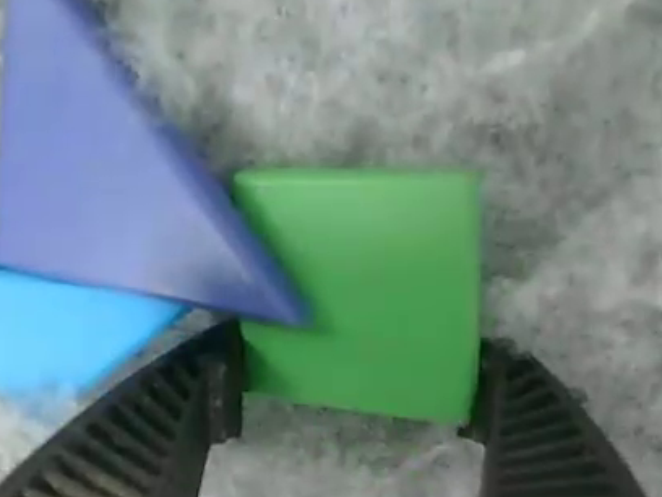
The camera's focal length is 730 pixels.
The spot at pixel (275, 140) appears at a camera distance of 114 mm.
From where the picture was taken, the spot at pixel (412, 465) is about 127 mm away.
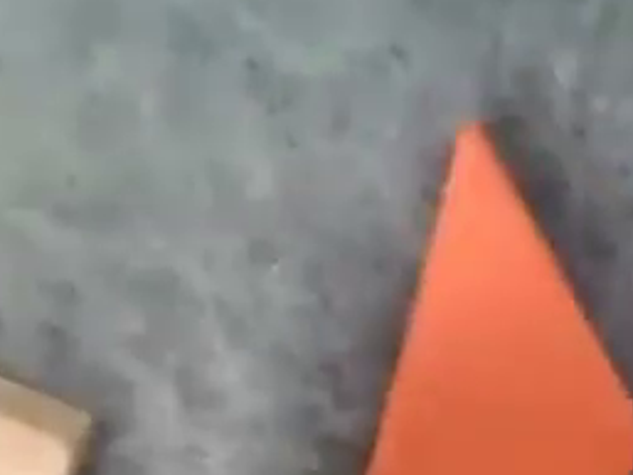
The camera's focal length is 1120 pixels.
The spot at pixel (501, 55) appears at a camera distance of 110 mm.
From where the picture was taken, the spot at pixel (449, 237) is about 107 mm away.
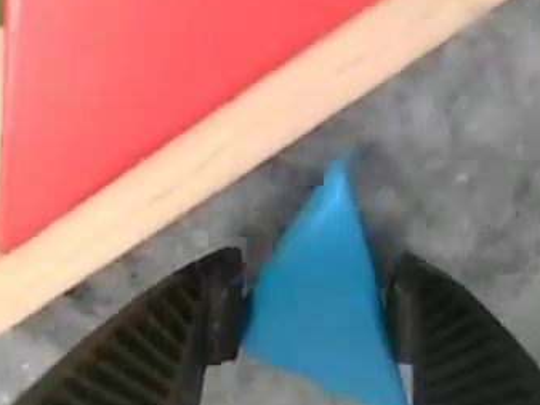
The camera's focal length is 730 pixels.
The spot at pixel (340, 108) appears at a camera distance of 103 mm.
From where the picture was taken, the spot at pixel (96, 308) is about 128 mm away.
